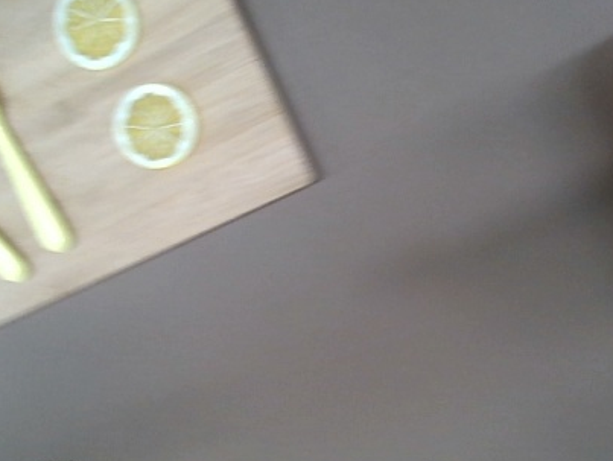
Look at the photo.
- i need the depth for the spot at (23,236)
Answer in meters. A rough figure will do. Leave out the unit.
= 0.45
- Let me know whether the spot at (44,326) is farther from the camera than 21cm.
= yes
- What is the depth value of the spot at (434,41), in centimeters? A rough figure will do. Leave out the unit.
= 40
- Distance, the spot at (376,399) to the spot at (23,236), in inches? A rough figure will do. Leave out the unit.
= 12
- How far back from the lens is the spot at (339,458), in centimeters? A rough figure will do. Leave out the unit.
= 47
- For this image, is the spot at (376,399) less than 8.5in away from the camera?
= no
